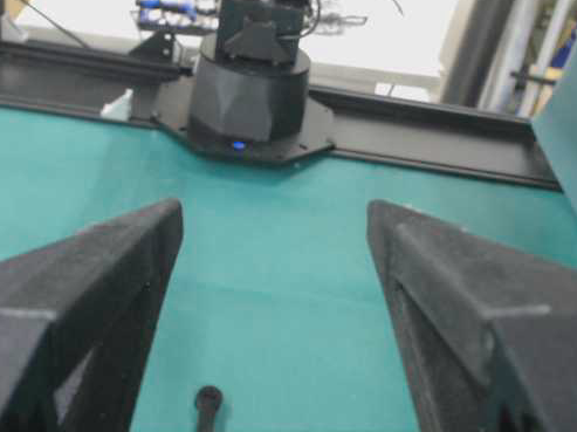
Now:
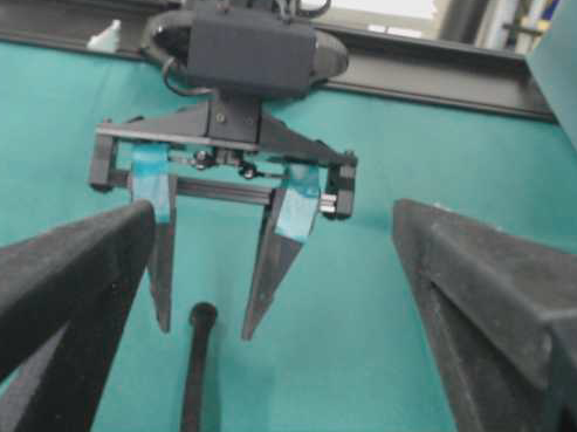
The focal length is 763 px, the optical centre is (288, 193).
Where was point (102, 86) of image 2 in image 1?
[114, 154]
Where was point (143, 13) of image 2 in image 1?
[155, 79]
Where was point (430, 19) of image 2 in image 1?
[436, 77]
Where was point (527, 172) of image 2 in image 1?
[530, 243]
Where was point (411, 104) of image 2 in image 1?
[417, 171]
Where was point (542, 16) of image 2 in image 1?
[551, 64]
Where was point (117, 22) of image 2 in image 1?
[130, 91]
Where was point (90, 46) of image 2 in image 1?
[104, 114]
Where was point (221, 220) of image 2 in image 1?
[228, 296]
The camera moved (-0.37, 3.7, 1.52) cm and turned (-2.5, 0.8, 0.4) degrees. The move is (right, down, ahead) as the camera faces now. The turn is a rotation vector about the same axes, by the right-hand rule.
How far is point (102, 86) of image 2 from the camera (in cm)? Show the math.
Match in image 1: (114, 154)
Lens distortion: small
With the camera's turn undone = (114, 154) rotated by (2.5, -0.8, -0.4) degrees = (102, 122)
Disparity in y = 122 - 86 = 36 px
Pixels from centre = 122 - 193 = -71 px
Depth = (focal length × move down - pixels from centre × move ahead) / disparity = (763 × 3.7 - (-71) × 1.52) / 36 = (2823.1 - (-107.92)) / 36 = 2931.02 / 36 = 81.4 cm
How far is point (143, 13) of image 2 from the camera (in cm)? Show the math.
Match in image 1: (155, 79)
Lens distortion: small
With the camera's turn undone = (155, 79) rotated by (2.5, -0.8, -0.4) degrees = (142, 45)
Disparity in y = 45 - 13 = 32 px
Pixels from centre = 45 - 193 = -148 px
Depth = (focal length × move down - pixels from centre × move ahead) / disparity = (763 × 3.7 - (-148) × 1.52) / 32 = (2823.1 - (-224.96)) / 32 = 3048.06 / 32 = 95.3 cm
